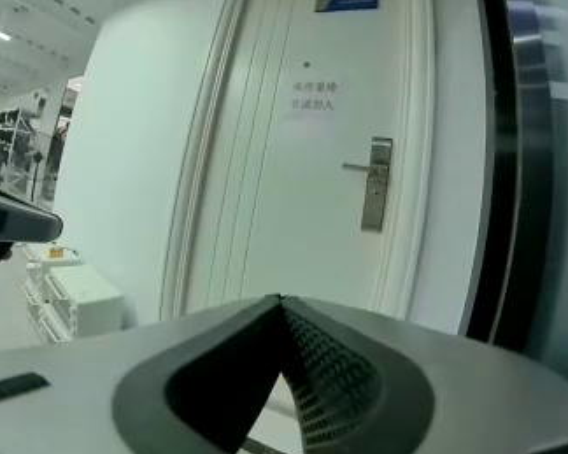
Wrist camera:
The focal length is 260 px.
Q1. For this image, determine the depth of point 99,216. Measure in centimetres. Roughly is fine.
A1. 140

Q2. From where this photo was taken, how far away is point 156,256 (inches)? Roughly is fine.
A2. 48

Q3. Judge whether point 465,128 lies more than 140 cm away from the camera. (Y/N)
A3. N

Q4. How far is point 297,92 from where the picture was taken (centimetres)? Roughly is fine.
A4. 102

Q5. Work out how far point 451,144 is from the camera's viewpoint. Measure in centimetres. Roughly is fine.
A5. 79

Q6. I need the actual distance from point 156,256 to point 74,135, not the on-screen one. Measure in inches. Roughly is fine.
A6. 49

